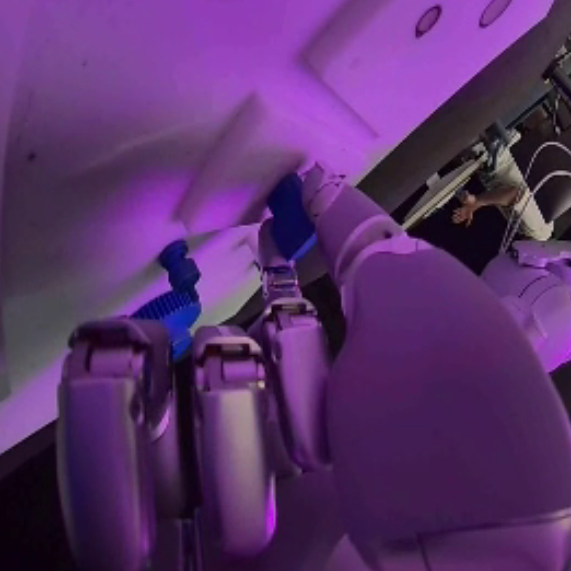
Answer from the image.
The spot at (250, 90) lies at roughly 3.3 in from the camera.
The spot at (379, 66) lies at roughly 3.8 in from the camera.
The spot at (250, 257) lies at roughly 8.5 in from the camera.
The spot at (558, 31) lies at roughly 7.5 in from the camera.
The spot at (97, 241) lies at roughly 3.5 in from the camera.
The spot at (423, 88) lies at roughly 5.4 in from the camera.
